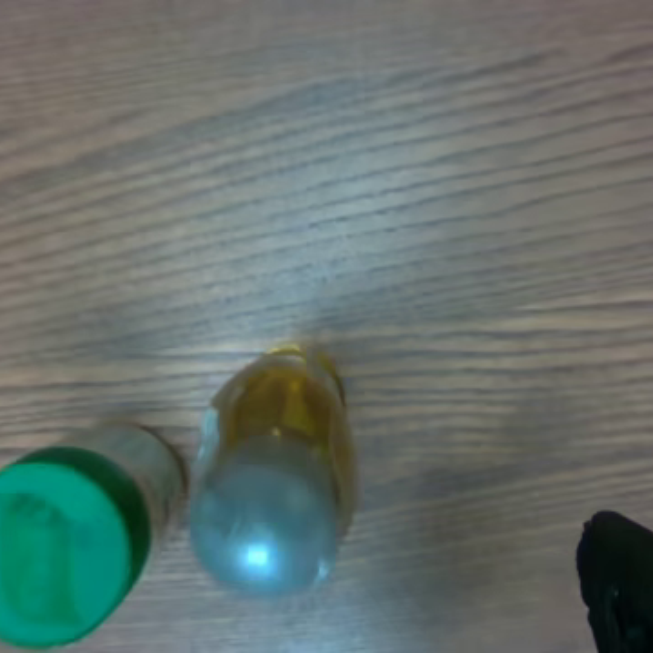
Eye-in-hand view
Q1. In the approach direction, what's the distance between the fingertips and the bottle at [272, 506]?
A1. Looks like 2.2 centimeters.

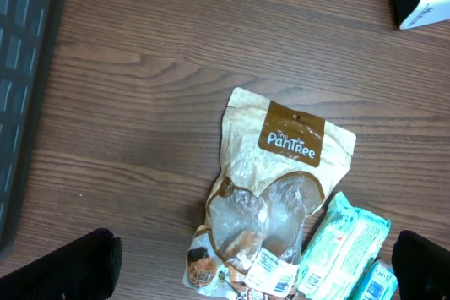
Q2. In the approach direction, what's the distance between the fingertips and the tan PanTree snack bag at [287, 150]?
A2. Looks like 18.5 centimeters.

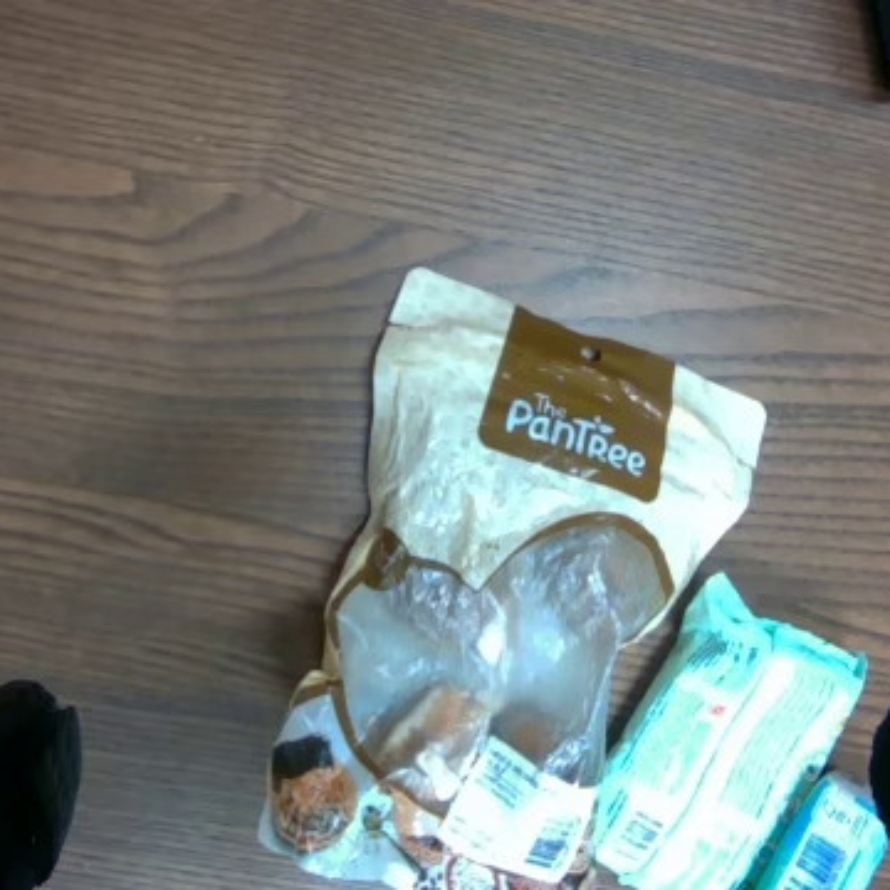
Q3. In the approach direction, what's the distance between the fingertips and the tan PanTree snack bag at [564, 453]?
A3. Looks like 18.5 centimeters.

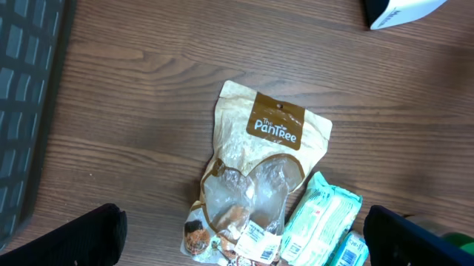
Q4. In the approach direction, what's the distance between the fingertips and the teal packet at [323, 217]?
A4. Looks like 15.4 centimeters.

